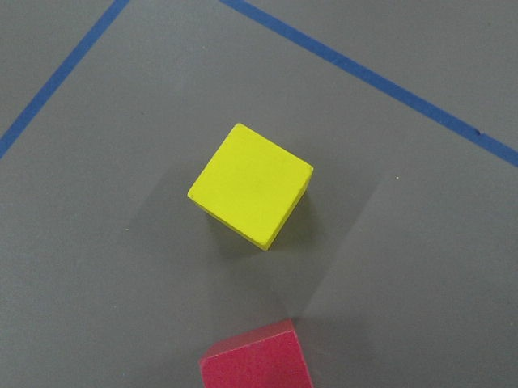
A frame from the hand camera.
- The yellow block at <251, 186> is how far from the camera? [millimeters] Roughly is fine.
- Estimated at 196 mm.
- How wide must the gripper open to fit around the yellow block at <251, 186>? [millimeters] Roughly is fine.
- roughly 51 mm
